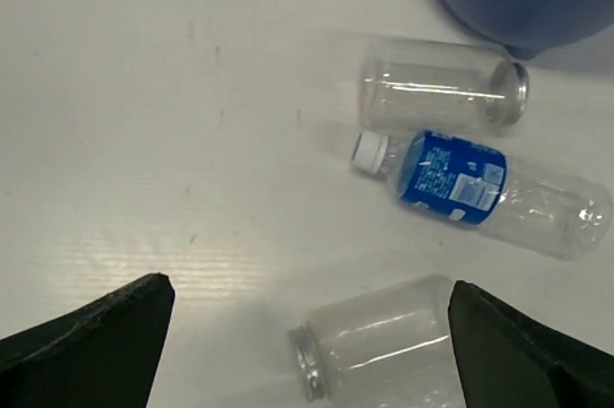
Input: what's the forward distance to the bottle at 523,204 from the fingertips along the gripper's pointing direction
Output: 192 millimeters.
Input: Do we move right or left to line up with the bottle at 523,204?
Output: Right.
